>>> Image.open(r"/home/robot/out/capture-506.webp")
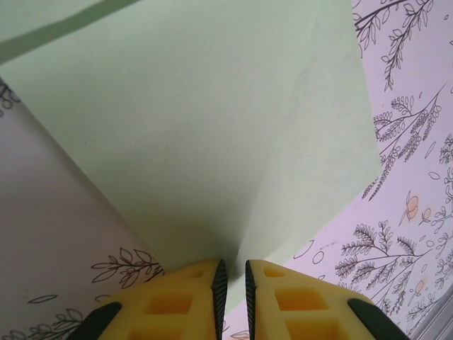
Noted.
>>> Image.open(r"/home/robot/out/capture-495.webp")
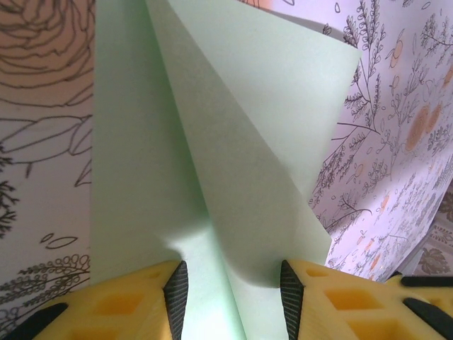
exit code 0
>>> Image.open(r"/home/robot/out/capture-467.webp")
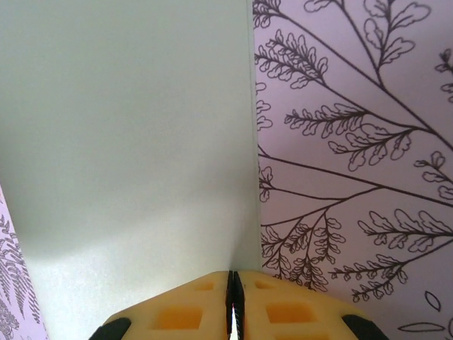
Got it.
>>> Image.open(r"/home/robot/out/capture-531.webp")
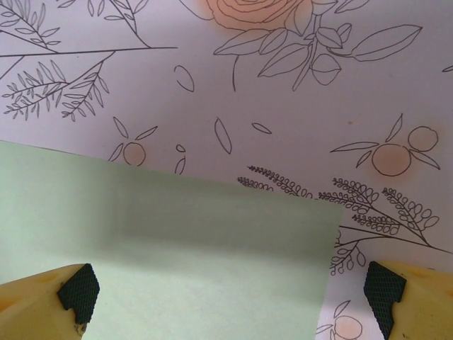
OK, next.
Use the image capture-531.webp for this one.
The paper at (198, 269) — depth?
105 mm
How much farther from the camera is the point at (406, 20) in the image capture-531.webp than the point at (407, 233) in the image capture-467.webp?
21 mm
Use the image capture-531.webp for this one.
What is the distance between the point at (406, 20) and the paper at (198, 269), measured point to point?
108 mm
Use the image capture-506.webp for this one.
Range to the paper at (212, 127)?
79 mm
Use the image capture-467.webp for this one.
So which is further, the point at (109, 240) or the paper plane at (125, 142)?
The point at (109, 240)
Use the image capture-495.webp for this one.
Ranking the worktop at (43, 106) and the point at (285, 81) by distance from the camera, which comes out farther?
The point at (285, 81)
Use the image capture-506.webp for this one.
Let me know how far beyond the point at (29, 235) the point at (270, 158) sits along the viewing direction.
29 mm
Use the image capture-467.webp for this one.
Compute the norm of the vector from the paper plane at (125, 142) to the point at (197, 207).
33 mm
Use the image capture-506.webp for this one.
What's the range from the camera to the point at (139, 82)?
66 mm
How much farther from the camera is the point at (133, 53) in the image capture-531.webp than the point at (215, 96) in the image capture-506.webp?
24 mm
